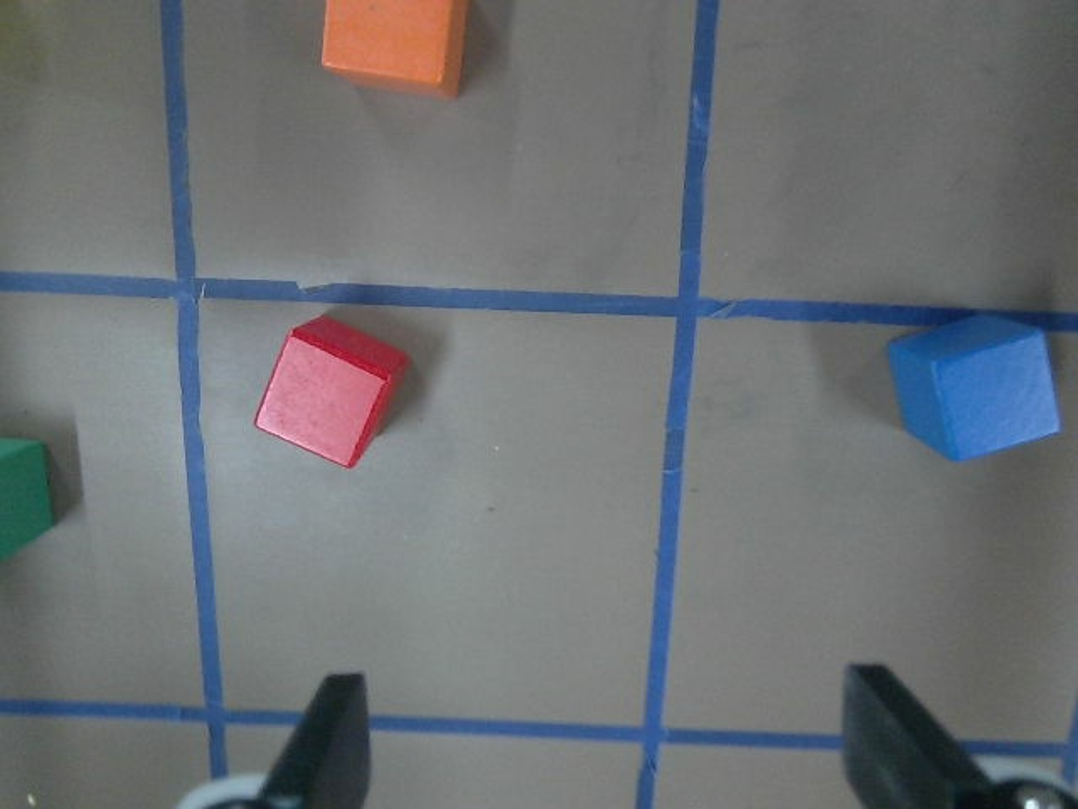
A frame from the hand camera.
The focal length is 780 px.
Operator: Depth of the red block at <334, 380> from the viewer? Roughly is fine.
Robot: roughly 34 cm
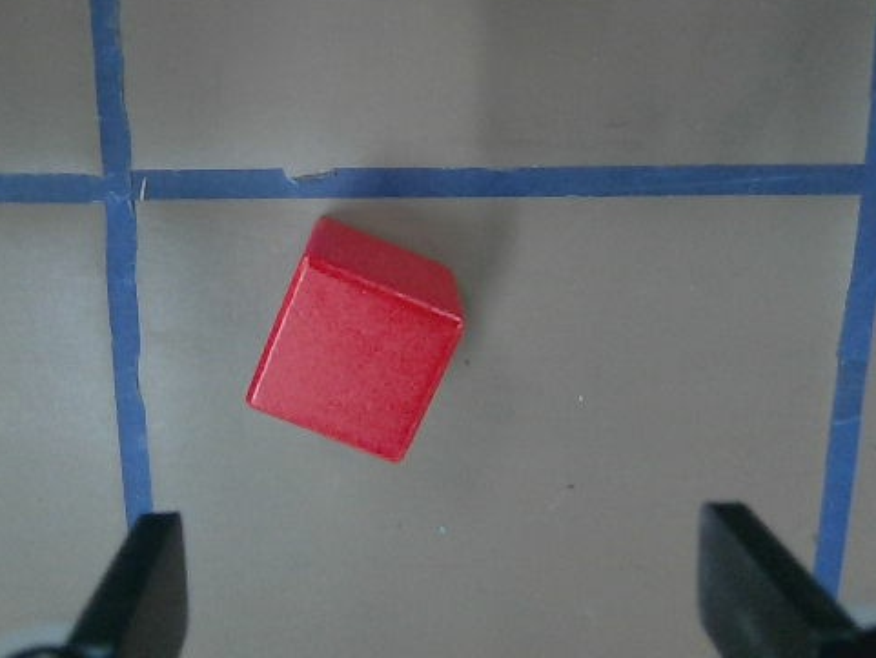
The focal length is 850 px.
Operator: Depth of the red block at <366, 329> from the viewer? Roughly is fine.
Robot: roughly 24 cm
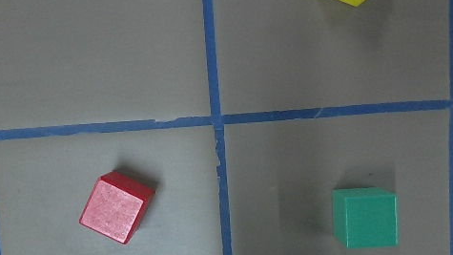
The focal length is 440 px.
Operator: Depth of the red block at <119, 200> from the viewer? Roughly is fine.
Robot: roughly 41 cm
